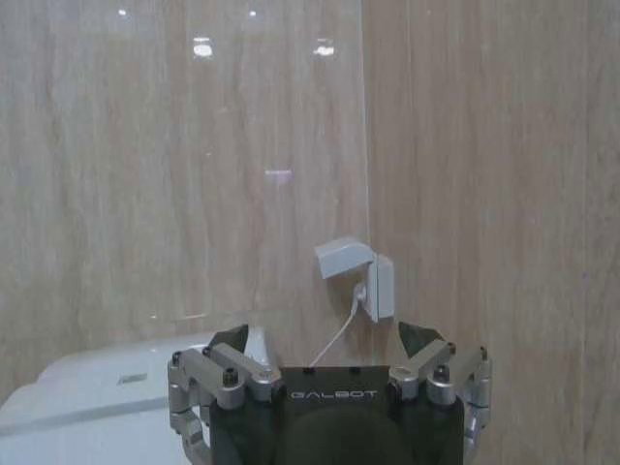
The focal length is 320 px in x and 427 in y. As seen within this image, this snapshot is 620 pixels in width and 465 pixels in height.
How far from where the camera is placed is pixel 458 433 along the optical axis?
0.120 metres

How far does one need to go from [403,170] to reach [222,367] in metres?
0.513

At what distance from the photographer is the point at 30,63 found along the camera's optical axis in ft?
2.189

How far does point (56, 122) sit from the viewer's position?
67.5 cm

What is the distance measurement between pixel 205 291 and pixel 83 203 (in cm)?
30.1

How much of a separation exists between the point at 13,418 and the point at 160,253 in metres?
0.333

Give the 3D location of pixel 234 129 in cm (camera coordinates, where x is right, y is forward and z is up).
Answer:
(-18.1, 72.9, 18.8)

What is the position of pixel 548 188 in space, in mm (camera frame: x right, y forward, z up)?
(225, 294, 34)

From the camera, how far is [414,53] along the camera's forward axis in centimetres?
52.9

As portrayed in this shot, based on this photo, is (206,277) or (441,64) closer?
(441,64)

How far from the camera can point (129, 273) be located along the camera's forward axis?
2.335ft

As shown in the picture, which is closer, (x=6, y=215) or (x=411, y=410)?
(x=411, y=410)

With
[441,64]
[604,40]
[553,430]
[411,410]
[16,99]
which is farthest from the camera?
[16,99]

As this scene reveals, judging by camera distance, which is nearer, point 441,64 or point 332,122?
point 441,64

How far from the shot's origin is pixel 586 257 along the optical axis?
263 mm

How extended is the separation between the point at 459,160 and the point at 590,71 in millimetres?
174

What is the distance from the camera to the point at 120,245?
70.6 centimetres

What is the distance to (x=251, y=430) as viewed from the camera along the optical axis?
11.4cm

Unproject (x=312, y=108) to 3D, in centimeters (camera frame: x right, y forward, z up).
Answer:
(0.0, 75.2, 23.2)

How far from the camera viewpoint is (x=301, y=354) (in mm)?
769

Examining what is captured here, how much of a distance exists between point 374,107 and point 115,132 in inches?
22.87

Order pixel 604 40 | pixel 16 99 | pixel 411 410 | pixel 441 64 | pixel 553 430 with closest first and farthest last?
1. pixel 411 410
2. pixel 604 40
3. pixel 553 430
4. pixel 441 64
5. pixel 16 99

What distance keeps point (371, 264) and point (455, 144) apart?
0.273 meters
